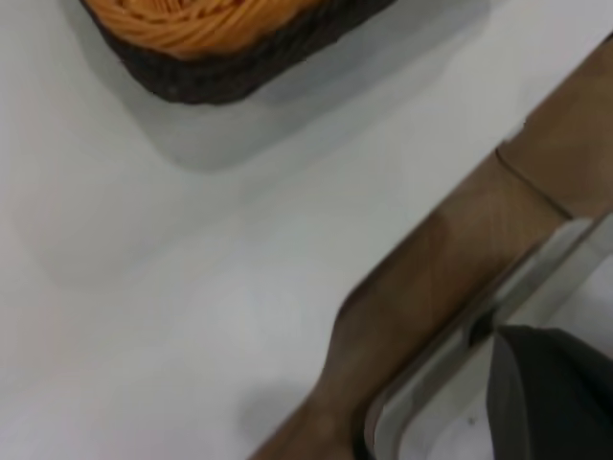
Find the distance between the brown wooden strip at <450, 278> and the camera.
Answer:
117.2 centimetres
need distance the brown wooden strip at <450, 278> to the spot at <168, 258>
Answer:
89.0 centimetres
For this photo, is the spot at <549, 316> or the spot at <216, 185> closer to the camera?
Answer:
The spot at <216, 185>
